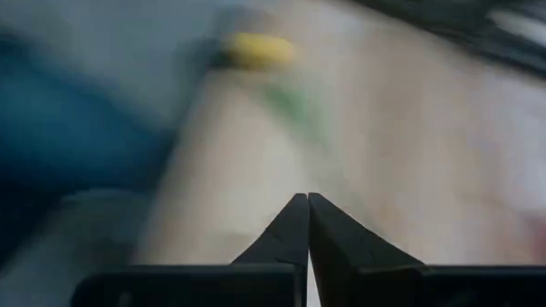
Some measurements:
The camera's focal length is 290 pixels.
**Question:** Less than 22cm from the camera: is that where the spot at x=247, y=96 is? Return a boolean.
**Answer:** False

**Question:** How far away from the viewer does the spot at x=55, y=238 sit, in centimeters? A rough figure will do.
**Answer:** 23cm.

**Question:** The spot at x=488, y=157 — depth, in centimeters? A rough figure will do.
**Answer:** 40cm.

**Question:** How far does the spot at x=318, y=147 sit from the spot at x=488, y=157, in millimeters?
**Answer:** 255mm.

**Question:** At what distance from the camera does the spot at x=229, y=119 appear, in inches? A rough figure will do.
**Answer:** 13in.

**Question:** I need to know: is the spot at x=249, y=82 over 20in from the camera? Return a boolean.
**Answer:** False

